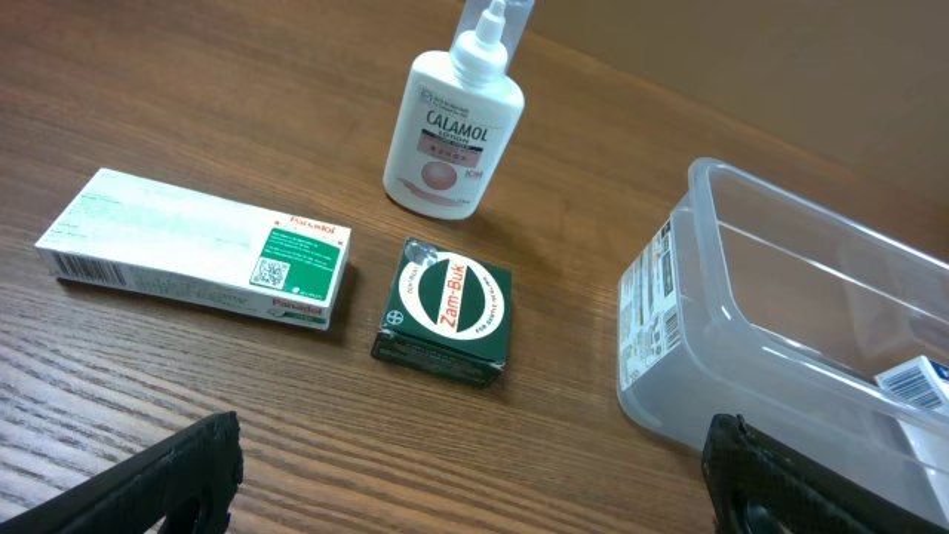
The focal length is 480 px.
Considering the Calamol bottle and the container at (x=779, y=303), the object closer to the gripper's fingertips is the Calamol bottle.
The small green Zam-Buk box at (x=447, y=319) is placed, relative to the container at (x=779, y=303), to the left in this shot.
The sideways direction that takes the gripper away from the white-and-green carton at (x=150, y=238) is right.
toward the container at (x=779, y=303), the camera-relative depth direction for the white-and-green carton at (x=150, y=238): farther
